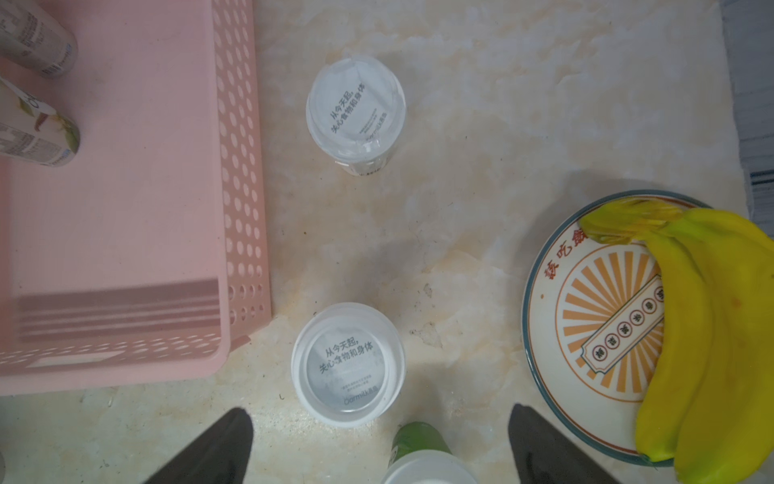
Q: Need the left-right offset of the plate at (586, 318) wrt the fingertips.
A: That's 17.0 centimetres right.
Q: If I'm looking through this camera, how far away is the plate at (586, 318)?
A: I'd estimate 22.7 centimetres.
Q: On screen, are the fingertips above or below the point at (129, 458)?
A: The fingertips appear above the point at (129, 458) in the photo.
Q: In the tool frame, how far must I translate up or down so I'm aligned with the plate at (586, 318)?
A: Move the gripper 5.7 centimetres down.
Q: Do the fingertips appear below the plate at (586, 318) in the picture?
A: Yes.
